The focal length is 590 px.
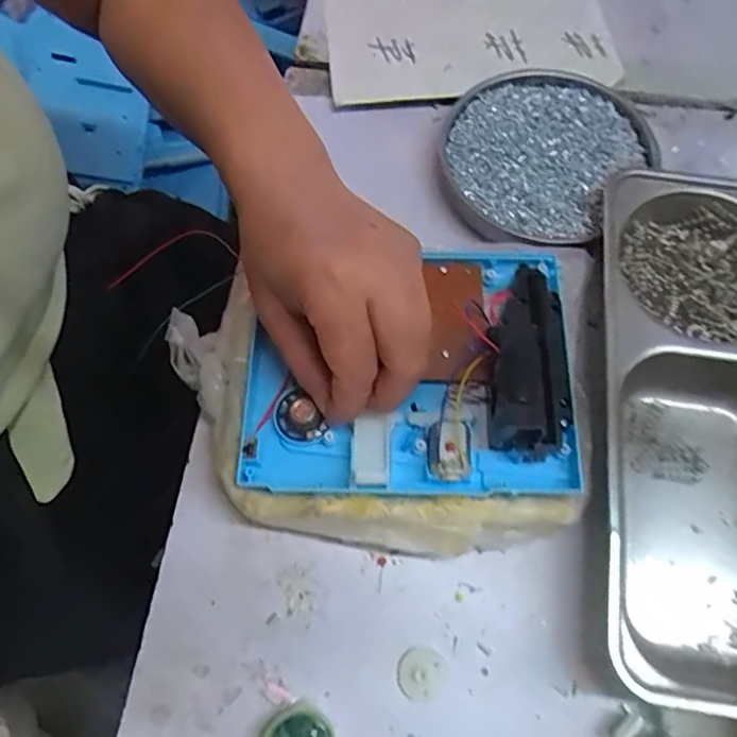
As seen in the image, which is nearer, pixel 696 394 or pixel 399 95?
pixel 696 394

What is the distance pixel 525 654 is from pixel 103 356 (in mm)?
321

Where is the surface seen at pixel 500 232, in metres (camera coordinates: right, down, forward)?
(0.080, -0.083, 0.360)

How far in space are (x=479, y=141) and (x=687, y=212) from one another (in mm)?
136

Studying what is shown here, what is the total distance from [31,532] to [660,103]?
1.616ft

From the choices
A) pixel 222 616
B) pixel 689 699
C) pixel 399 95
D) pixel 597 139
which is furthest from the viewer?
pixel 399 95

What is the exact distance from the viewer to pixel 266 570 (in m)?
0.304

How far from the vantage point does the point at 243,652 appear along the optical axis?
0.947ft

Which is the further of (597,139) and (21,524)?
(597,139)

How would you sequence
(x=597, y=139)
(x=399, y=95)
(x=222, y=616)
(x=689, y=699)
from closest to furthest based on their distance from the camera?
(x=689, y=699) < (x=222, y=616) < (x=597, y=139) < (x=399, y=95)

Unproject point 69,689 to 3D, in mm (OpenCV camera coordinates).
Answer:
(-426, 458, 845)

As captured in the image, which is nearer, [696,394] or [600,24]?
[696,394]

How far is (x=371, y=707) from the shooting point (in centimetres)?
28.0

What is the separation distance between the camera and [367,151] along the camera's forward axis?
43.6 cm

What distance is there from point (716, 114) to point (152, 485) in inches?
18.82

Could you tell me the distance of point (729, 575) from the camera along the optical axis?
0.305 meters

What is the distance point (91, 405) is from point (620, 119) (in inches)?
15.92

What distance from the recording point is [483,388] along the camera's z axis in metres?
0.307

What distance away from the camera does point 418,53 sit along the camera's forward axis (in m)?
0.433

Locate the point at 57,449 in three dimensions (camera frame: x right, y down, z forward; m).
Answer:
(-0.185, 0.048, 0.354)

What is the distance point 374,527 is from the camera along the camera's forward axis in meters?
0.278

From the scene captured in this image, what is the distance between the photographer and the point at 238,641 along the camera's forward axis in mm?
291

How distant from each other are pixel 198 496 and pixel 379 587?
107 mm
